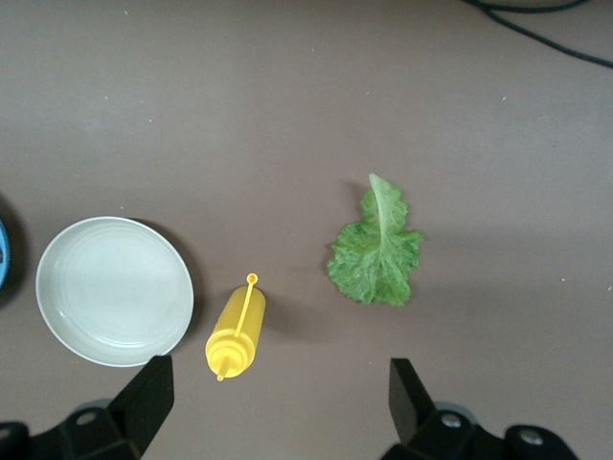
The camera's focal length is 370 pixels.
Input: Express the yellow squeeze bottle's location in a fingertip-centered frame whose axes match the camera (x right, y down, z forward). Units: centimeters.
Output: (-6.1, 4.9, 17.8)
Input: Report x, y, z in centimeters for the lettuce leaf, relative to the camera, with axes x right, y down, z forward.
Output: (7.8, 4.1, 46.3)
